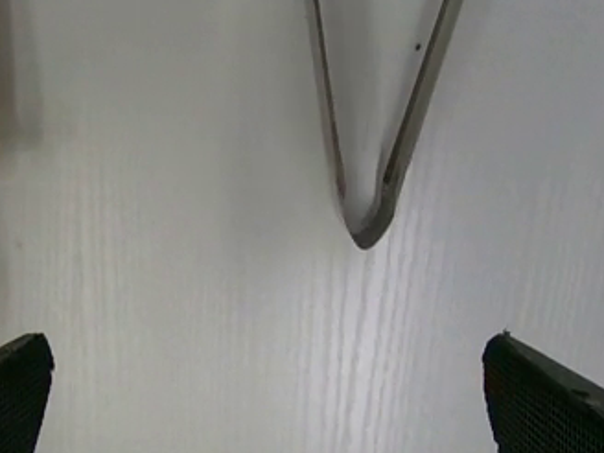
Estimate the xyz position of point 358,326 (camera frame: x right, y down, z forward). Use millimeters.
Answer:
(23, 41, 291)

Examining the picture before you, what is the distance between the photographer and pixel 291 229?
0.927 ft

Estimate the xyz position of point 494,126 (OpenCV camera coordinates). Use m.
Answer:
(0.074, -0.038, 0.280)

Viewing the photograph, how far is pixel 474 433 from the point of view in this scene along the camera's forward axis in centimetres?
30.2

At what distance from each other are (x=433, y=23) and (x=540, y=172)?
71 mm

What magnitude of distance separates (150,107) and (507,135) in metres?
0.137

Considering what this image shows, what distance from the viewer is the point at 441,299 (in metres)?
0.291

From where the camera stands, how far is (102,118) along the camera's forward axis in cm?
27.1

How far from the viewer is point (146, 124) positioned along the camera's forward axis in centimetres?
27.3

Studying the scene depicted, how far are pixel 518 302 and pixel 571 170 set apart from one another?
56mm

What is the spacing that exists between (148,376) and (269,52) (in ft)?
0.449

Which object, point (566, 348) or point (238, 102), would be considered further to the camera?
point (566, 348)

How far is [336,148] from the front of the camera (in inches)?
10.79

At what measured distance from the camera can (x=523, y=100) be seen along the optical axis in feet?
0.914

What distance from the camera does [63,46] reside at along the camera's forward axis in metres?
0.266

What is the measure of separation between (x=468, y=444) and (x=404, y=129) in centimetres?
13.5

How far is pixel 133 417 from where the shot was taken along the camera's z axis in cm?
29.3

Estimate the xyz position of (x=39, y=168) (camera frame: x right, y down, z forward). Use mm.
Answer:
(-100, -22, 273)

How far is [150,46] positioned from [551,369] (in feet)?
0.650

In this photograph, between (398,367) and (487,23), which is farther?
(398,367)

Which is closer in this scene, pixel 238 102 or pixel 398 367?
pixel 238 102
